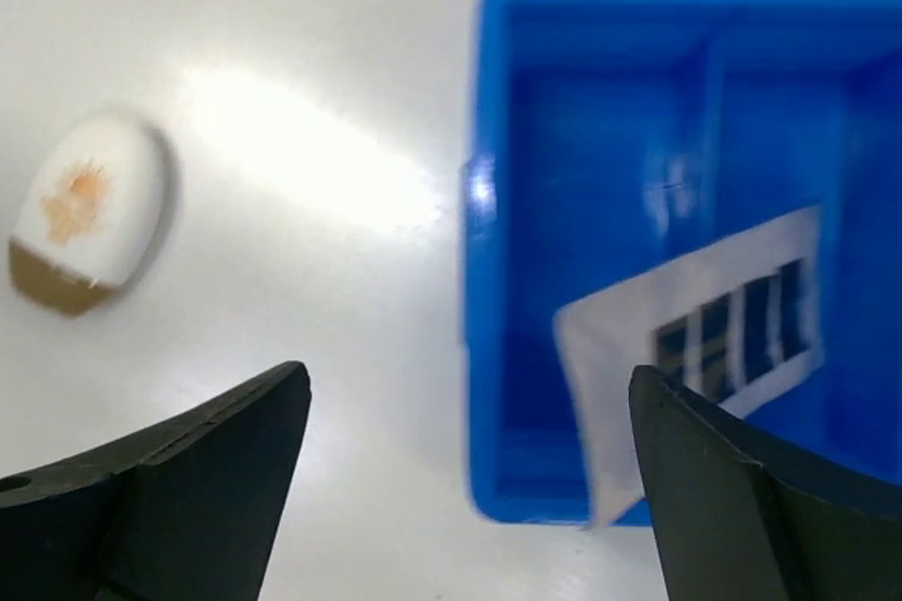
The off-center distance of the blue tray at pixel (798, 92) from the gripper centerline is 15.0 cm right.
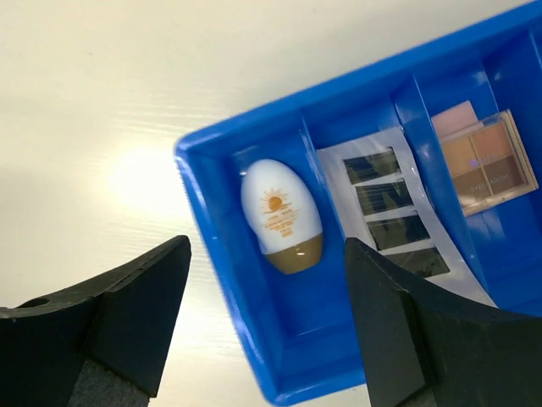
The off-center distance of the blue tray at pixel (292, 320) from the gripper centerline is 1.9 cm right.
